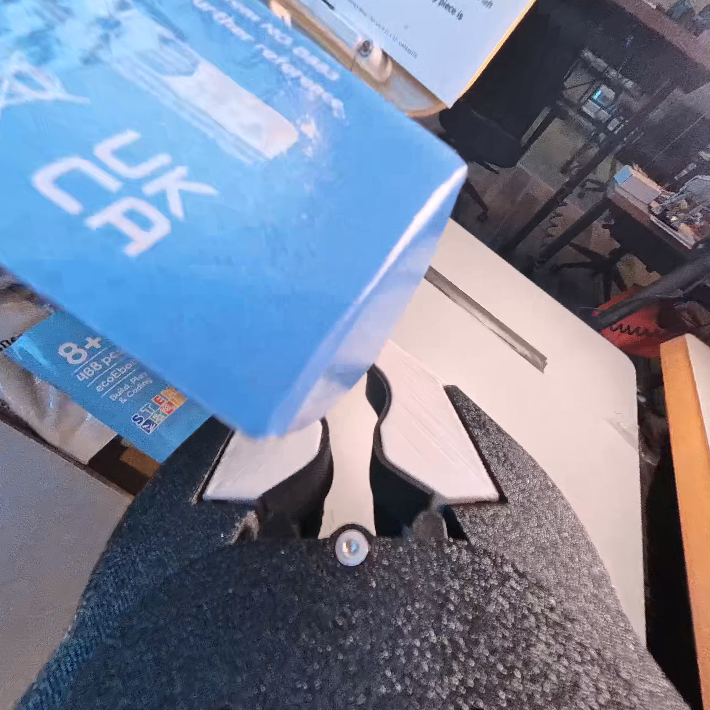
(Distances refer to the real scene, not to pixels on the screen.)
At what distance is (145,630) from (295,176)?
7.5 centimetres

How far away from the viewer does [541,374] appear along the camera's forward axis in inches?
14.85

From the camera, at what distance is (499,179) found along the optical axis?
2649 millimetres

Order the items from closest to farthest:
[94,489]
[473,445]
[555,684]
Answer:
[555,684]
[473,445]
[94,489]

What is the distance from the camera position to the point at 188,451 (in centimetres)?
7.3

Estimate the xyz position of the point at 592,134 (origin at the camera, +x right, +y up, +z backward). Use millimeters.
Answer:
(2648, 2459, -3315)

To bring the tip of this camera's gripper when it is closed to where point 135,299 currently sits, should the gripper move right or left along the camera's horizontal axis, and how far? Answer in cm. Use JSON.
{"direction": "left", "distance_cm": 3.5}

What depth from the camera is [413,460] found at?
0.071 m

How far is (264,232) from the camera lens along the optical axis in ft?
0.171

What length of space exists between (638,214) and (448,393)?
5.421 feet

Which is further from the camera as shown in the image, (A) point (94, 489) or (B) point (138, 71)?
(A) point (94, 489)

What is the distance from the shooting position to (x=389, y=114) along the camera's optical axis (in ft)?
0.195

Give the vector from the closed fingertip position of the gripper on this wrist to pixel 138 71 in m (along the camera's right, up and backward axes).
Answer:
(-0.040, 0.037, 0.098)

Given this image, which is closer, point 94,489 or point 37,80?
point 37,80

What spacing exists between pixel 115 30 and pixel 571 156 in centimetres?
505.4

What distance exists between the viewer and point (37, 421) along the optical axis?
144 mm

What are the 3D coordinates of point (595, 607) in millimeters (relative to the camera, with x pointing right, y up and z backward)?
(39, -41, -48)

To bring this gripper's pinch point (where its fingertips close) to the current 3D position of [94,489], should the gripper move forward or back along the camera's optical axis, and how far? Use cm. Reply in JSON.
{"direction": "forward", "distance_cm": 2.1}

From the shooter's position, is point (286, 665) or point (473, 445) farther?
point (473, 445)

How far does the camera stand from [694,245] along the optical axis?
47.29 inches

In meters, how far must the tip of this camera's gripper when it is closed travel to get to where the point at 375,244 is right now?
0.099

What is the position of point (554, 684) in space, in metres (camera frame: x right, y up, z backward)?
(0.026, -0.042, -0.038)

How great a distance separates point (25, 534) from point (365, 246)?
232 mm

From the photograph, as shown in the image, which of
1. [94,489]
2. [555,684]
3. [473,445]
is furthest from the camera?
[94,489]

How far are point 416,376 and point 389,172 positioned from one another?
0.202ft

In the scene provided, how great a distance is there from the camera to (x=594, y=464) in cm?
33.0

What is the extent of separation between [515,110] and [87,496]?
2.398 m
